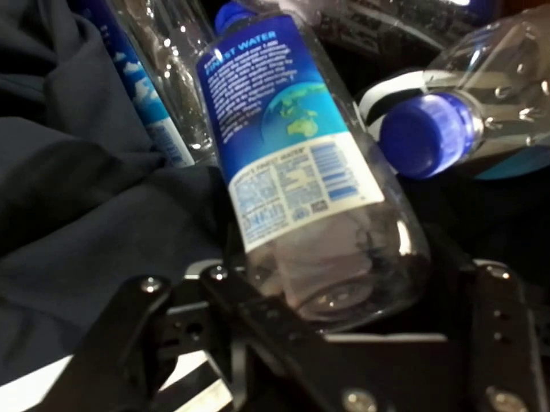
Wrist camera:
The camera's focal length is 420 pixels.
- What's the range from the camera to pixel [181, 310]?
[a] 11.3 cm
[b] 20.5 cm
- a
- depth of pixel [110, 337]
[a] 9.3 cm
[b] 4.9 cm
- a
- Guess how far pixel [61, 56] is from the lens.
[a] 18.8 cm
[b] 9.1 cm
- a
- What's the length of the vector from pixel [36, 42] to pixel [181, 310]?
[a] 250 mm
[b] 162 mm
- b
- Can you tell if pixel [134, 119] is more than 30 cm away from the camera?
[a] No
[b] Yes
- a
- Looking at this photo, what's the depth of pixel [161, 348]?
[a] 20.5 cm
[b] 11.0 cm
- b
